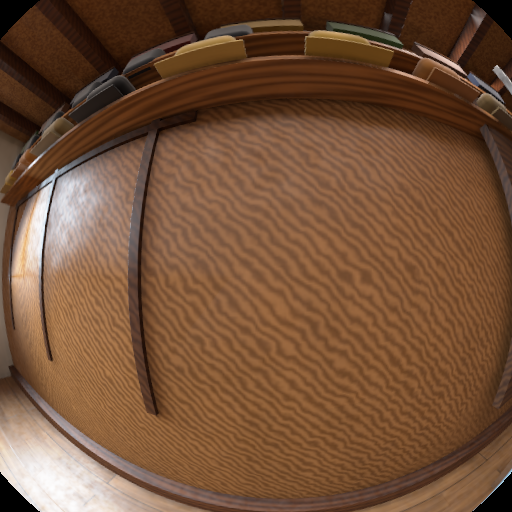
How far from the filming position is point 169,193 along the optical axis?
64.4 centimetres

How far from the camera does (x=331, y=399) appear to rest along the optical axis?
1.665ft

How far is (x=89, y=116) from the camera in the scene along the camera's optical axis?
0.542 metres

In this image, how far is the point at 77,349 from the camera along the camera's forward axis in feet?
2.135

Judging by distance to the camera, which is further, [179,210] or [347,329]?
[179,210]

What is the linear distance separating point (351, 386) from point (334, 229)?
0.507m

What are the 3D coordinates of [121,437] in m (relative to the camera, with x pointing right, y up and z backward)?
(-0.710, -0.959, -0.580)

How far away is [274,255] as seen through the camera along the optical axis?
57.8 cm

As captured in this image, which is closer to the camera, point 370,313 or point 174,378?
point 370,313

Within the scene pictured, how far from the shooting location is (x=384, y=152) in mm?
562

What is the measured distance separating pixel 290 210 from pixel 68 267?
1.058m

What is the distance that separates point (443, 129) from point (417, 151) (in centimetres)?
33.0

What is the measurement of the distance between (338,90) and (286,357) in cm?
96.9

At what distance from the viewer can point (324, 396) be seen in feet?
1.681

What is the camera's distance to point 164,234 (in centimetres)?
63.0

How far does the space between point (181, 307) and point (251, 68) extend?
33.15 inches

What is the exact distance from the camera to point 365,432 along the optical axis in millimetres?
468

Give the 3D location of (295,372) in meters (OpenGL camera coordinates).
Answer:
(0.120, -0.353, -0.534)

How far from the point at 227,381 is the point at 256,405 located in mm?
130

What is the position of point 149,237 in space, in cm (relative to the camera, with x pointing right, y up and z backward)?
(-37.2, 6.5, -63.7)

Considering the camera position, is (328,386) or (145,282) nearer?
(328,386)
